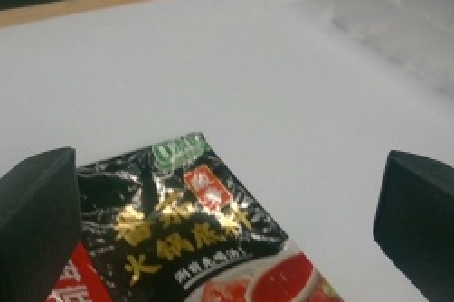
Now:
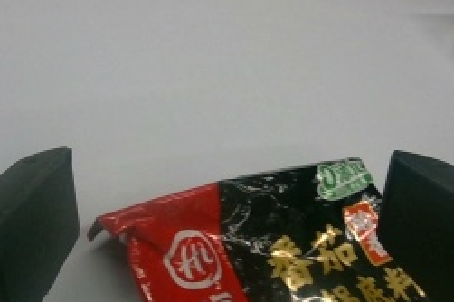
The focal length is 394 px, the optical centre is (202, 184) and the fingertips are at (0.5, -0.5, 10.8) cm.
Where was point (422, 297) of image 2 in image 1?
[250, 229]
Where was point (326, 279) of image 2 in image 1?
[164, 231]
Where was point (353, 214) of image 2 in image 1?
[193, 177]
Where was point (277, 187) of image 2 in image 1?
[114, 169]
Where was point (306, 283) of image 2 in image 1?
[145, 237]
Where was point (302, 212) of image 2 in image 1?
[143, 184]
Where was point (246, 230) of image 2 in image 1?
[89, 207]
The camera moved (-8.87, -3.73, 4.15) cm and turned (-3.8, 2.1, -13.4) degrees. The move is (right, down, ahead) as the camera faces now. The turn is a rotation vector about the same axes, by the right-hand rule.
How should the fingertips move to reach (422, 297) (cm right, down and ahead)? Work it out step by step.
Match in image 1: (250, 229)
Lens distortion: small
With the camera's turn undone = (250, 229) rotated by (3.8, -2.1, 13.4) degrees = (227, 211)
Parallax in x = 227 - 422 = -195 px
Pixels from centre = 227 - 202 = 25 px
Depth = (focal length · move right - pixels from centre · move ahead) / parallax = (394 · (-8.87) - 25 · 4.15) / (-195) = (-3494.78 - 103.75) / (-195) = -3598.53 / (-195) = 18.5 cm
Right of the camera = (x - centre x) · depth / focal length = (422 - 202) · 18.5 / 394 = 10.3 cm
Down from the camera = (y - centre y) · depth / focal length = (297 - 184) · 18.5 / 394 = 5.3 cm
From the fingertips = (right, down, depth) - fingertips = (10.3, 5.3, 18.5) - (0.5, -0.5, 10.8) = (9.8, 5.8, 7.7) cm
Would closing now pinch that exact spot? no
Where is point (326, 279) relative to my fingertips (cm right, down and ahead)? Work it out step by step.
Match in image 1: (164, 231)
Lens distortion: small
With the camera's turn undone = (164, 231) rotated by (3.8, -2.1, 13.4) degrees = (143, 193)
Parallax in x = 143 - 326 = -183 px
Pixels from centre = 143 - 202 = -59 px
Depth = (focal length · move right - pixels from centre · move ahead) / parallax = (394 · (-8.87) - (-59) · 4.15) / (-183) = (-3494.78 - (-244.85)) / (-183) = -3249.93 / (-183) = 17.8 cm
Right of the camera = (x - centre x) · depth / focal length = (326 - 202) · 17.8 / 394 = 5.6 cm
Down from the camera = (y - centre y) · depth / focal length = (279 - 184) · 17.8 / 394 = 4.3 cm
From the fingertips = (right, down, depth) - fingertips = (5.6, 4.3, 17.8) - (0.5, -0.5, 10.8) = (5.1, 4.8, 7.0) cm
Would closing now pinch that exact spot? no
